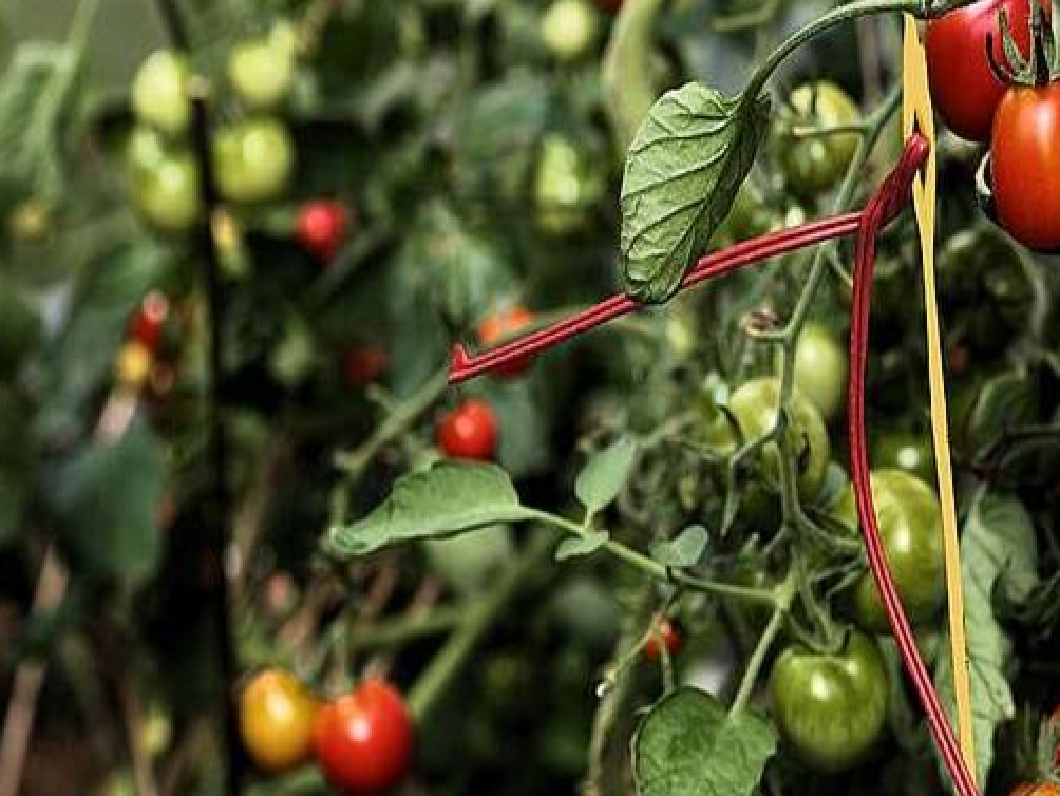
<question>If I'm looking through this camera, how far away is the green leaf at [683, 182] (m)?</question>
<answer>0.673</answer>
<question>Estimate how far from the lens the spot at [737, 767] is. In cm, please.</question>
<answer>76.2</answer>
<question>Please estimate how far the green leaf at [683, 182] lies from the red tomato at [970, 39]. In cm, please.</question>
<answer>6.9</answer>
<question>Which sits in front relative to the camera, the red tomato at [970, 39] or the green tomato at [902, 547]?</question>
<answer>red tomato</answer>
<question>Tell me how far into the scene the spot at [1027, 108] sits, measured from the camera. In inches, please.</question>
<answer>26.5</answer>
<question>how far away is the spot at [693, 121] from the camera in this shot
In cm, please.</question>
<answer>67.6</answer>
